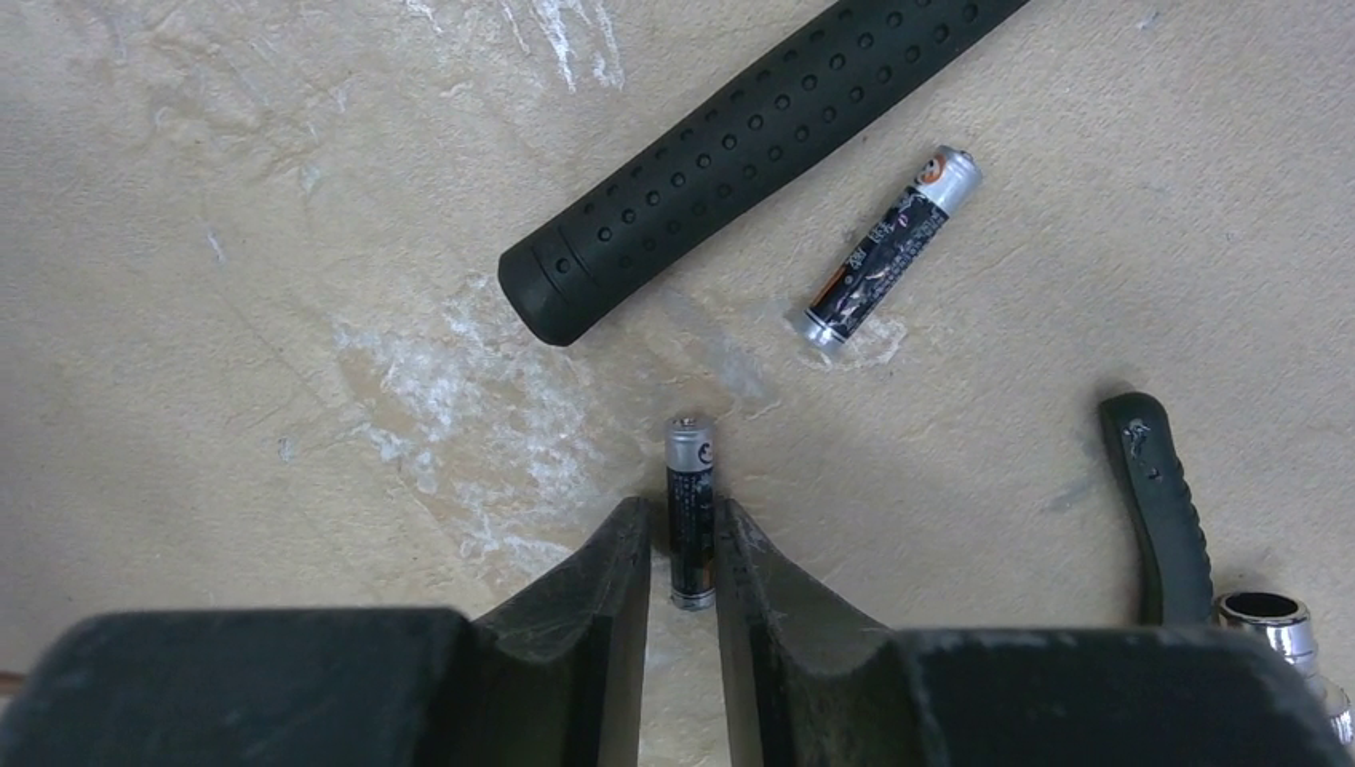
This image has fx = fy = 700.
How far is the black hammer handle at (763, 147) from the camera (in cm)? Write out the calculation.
Actual span ≈ 1.9 cm
Edges: (720, 89), (789, 181)
Span in the image = √((789 - 720)² + (181 - 89)²) = 115 px
Depth = focal length · actual span / span in the image = 700 · 1.9 / 115 = 11.6 cm
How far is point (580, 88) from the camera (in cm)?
12.7
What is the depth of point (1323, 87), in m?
0.124
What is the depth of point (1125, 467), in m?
0.136
